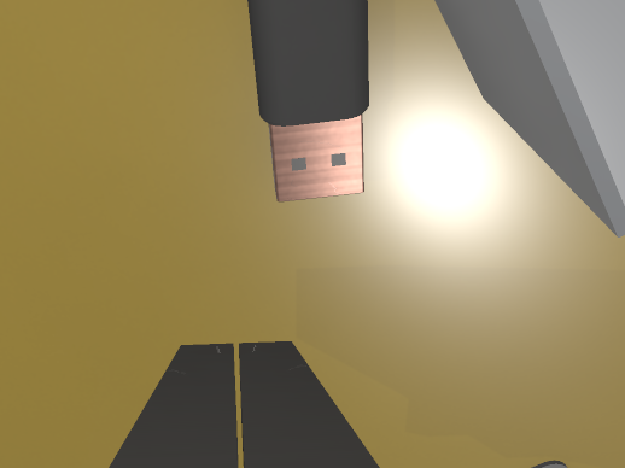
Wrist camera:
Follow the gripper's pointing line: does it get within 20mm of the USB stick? No.
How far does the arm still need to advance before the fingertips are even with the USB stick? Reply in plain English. 12mm or so.
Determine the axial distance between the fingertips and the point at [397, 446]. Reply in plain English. Close to 22mm.
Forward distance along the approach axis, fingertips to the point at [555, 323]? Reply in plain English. 21mm along the approach axis.
